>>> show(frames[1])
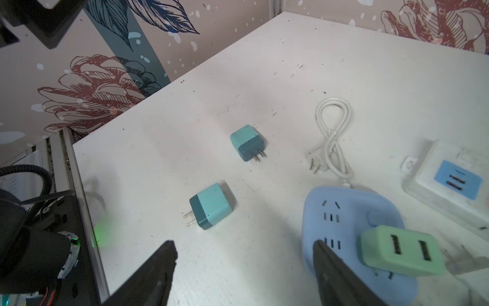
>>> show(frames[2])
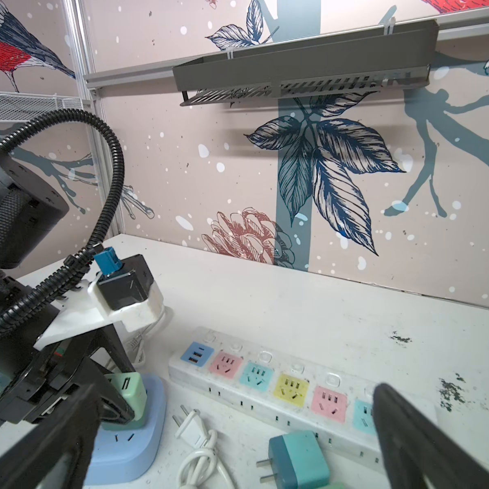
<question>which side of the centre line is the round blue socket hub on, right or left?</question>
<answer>Left</answer>
